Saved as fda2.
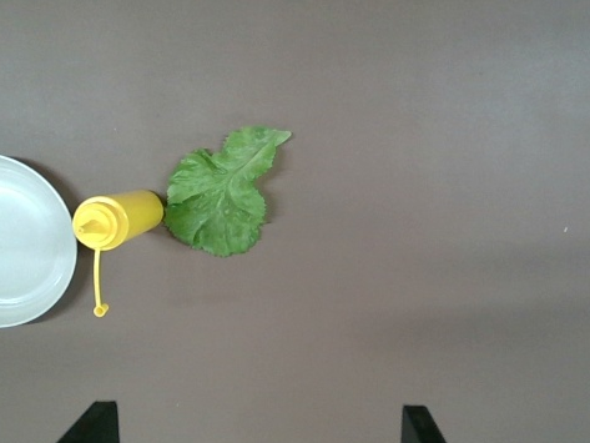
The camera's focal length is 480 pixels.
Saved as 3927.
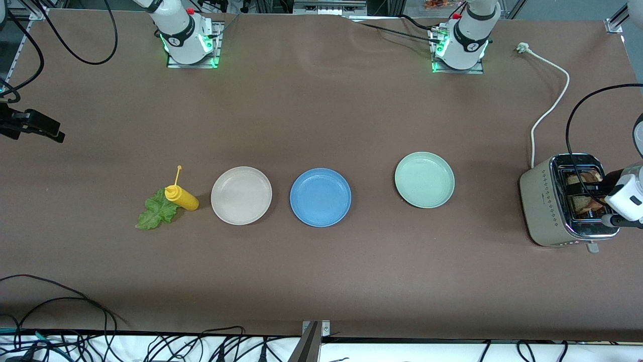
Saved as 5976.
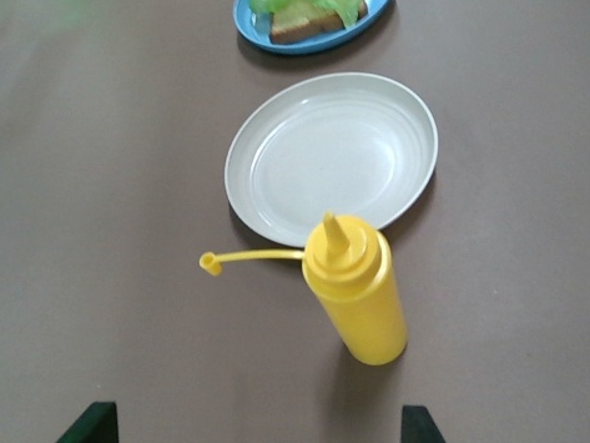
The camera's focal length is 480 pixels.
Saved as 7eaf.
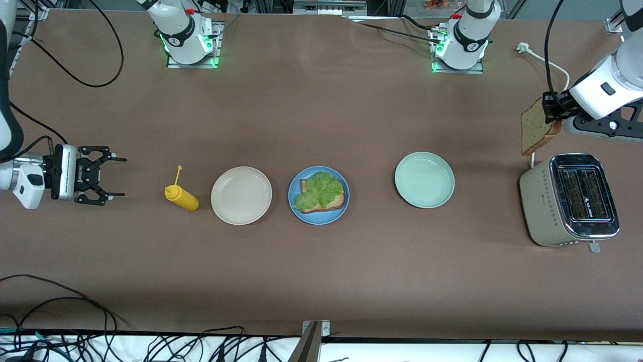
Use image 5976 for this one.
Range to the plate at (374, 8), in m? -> Roughly 0.558m.
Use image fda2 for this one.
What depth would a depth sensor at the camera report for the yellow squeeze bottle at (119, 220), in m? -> Estimated at 0.415m.
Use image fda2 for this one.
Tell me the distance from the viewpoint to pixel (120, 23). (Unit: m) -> Depth: 0.530m.
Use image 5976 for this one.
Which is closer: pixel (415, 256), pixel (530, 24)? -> That would be pixel (415, 256).
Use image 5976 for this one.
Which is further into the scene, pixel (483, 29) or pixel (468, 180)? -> I think pixel (483, 29).
